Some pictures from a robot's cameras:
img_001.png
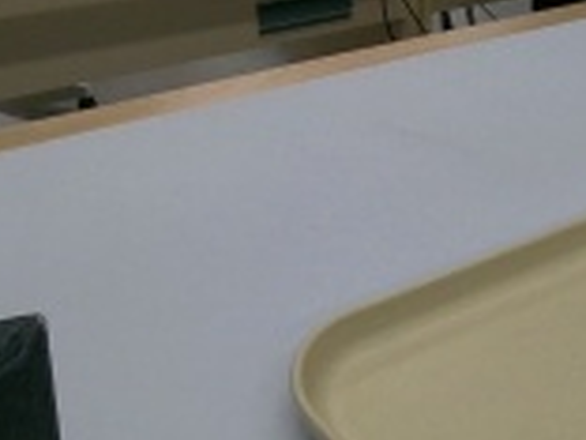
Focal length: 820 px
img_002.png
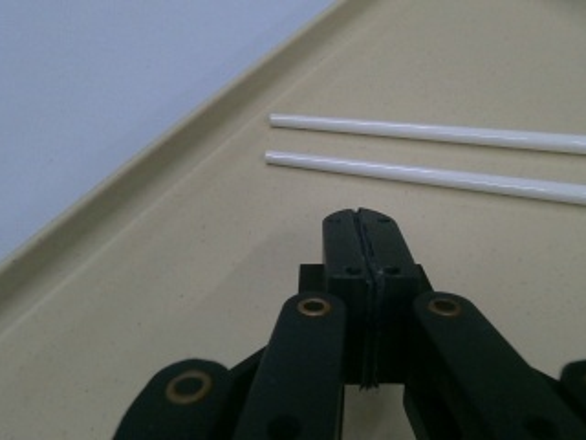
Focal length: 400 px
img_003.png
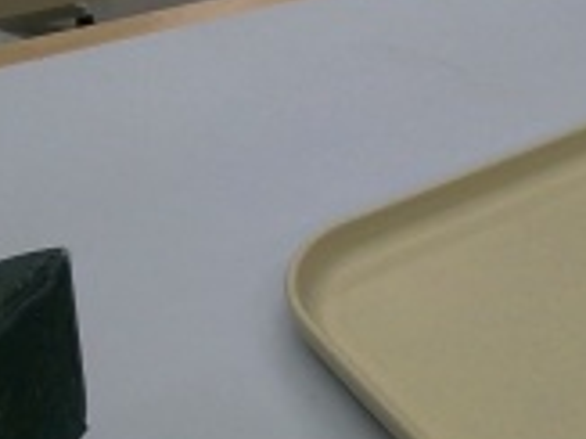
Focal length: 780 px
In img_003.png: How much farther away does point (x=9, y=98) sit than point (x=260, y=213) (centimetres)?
10 cm.
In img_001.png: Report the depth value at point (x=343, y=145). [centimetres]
39 cm.
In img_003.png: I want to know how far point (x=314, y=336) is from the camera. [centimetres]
20 cm.
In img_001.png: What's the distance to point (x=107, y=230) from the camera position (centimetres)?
33 cm.
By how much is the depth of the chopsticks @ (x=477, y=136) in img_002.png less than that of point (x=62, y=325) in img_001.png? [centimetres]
14 cm.
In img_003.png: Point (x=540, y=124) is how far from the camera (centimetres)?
32 cm.
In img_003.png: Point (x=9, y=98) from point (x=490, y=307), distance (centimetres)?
25 cm.
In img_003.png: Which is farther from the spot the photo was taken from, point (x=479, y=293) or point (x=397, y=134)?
Point (x=397, y=134).
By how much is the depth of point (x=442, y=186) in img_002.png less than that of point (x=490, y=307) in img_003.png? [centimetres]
9 cm.
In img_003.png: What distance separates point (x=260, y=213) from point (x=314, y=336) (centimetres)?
8 cm.
